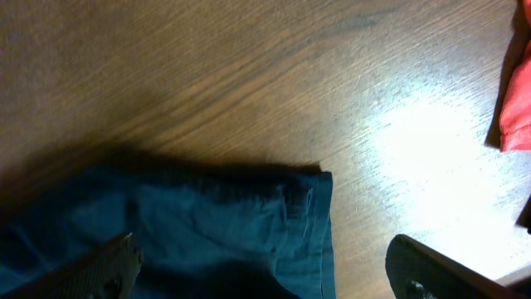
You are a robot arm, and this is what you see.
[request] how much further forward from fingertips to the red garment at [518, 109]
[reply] 13.1 cm
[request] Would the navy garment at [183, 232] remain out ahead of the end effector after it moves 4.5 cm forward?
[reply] yes
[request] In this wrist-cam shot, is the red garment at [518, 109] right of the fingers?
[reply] yes
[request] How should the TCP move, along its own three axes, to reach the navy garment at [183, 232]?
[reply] 5.6 cm left, then 6.0 cm down, then 7.4 cm forward
